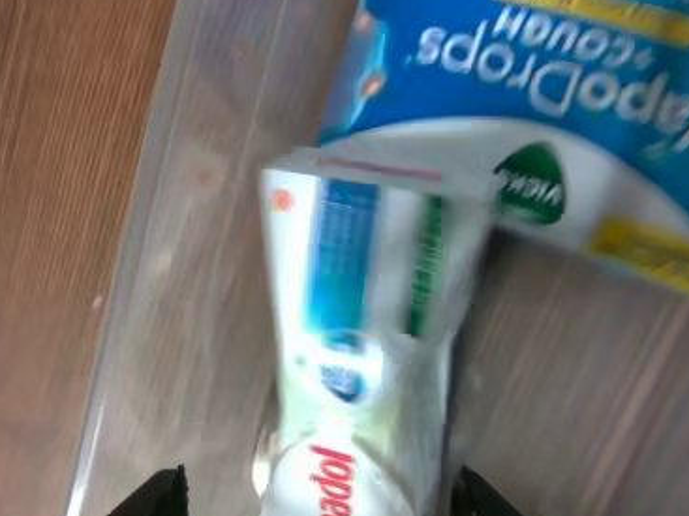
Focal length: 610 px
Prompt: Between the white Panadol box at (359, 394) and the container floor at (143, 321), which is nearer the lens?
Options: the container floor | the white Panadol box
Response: the white Panadol box

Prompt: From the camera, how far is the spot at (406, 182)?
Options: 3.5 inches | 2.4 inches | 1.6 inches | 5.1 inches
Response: 5.1 inches

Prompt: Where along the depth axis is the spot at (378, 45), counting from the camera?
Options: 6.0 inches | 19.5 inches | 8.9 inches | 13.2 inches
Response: 6.0 inches

